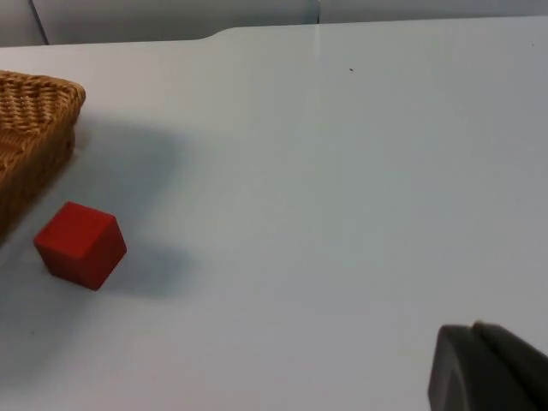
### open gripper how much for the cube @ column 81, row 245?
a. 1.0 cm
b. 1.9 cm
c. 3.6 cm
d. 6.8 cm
d. 6.8 cm

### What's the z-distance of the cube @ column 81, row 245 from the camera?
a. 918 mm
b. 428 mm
b. 428 mm

